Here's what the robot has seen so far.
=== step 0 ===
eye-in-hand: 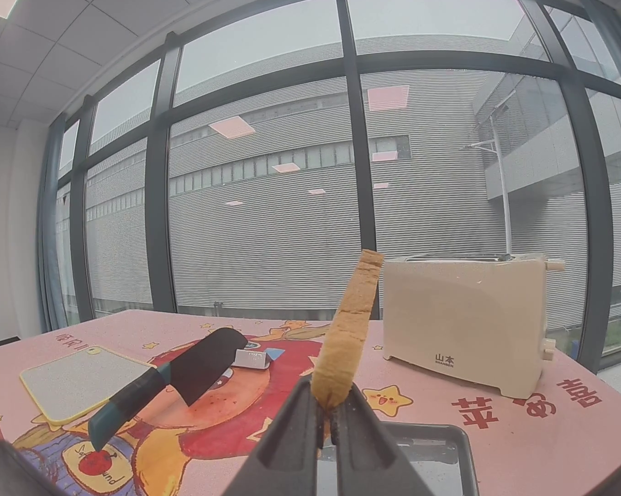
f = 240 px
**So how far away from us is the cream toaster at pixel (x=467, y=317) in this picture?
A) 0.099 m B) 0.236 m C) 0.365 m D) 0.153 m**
B

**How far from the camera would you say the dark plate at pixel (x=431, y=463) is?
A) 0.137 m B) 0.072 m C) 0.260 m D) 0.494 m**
A

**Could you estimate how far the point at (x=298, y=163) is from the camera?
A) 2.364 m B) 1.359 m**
B

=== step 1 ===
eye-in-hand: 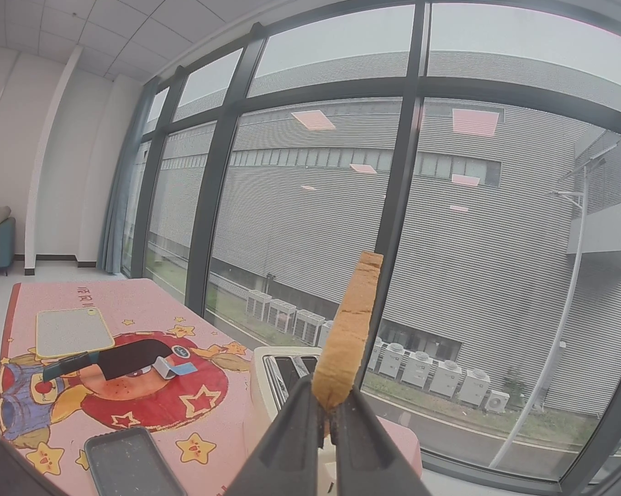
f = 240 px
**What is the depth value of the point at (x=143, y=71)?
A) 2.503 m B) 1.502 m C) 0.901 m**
A

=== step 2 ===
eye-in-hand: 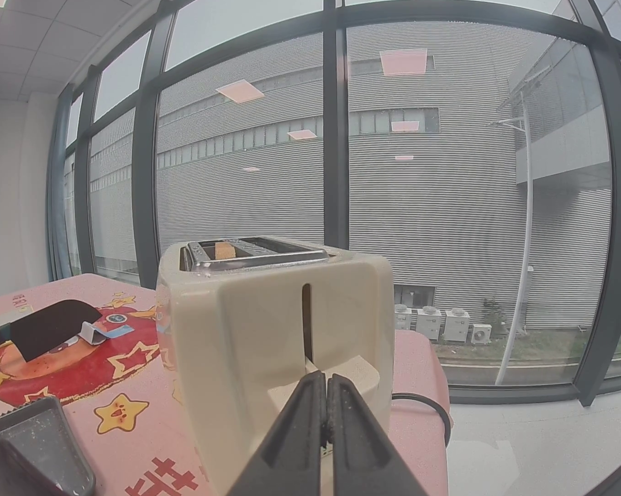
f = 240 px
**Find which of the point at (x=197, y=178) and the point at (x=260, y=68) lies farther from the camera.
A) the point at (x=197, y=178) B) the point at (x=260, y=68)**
A

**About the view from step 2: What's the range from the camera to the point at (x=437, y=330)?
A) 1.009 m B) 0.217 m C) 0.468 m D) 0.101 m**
A

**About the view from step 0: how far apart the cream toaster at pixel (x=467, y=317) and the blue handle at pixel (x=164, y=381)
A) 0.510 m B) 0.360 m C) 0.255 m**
B

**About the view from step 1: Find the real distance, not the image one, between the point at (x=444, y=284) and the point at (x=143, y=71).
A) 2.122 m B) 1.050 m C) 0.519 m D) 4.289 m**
D

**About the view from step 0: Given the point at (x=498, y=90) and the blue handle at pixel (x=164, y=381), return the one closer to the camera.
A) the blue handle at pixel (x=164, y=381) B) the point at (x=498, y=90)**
A

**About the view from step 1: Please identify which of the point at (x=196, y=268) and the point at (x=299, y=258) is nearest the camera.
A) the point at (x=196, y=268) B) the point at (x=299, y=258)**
B

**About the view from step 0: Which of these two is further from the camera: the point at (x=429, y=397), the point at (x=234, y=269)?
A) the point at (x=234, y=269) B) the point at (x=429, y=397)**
A

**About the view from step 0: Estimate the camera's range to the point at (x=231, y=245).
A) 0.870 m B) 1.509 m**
B

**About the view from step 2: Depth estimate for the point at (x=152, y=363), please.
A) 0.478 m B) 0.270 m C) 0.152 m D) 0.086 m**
B

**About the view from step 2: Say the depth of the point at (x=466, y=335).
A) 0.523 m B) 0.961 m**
B

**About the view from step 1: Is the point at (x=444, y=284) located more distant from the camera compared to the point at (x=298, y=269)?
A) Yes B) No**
B

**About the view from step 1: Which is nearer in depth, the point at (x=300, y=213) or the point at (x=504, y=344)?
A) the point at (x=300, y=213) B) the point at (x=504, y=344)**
B

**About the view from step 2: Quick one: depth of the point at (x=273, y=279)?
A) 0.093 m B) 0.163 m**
A

